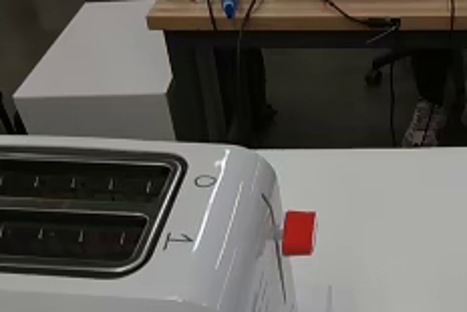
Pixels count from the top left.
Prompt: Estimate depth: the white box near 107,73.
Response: 154 cm

